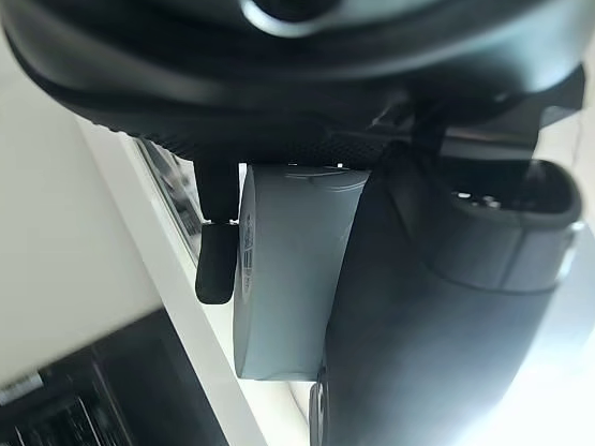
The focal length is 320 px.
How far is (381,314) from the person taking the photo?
63 millimetres

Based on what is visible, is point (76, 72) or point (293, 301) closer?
point (76, 72)

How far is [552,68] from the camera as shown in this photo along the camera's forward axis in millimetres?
49

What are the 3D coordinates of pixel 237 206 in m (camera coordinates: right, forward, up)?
(-0.026, 0.142, 0.007)

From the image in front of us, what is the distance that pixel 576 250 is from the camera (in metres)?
0.086

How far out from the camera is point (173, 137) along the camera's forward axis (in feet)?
0.234

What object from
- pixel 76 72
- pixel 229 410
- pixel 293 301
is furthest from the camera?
pixel 229 410

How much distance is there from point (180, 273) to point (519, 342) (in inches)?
15.56

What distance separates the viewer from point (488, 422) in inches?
2.52

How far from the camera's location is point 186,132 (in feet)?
0.218

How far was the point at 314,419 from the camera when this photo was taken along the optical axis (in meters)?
0.092

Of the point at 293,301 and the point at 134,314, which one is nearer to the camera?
the point at 293,301

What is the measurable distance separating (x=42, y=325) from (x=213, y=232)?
0.429m

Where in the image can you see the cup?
(291,276)

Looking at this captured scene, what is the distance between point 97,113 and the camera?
0.197 feet

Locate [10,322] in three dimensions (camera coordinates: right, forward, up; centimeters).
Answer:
(-37.8, 42.1, -13.1)

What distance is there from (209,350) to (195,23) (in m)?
0.401

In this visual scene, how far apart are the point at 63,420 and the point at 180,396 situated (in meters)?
0.156
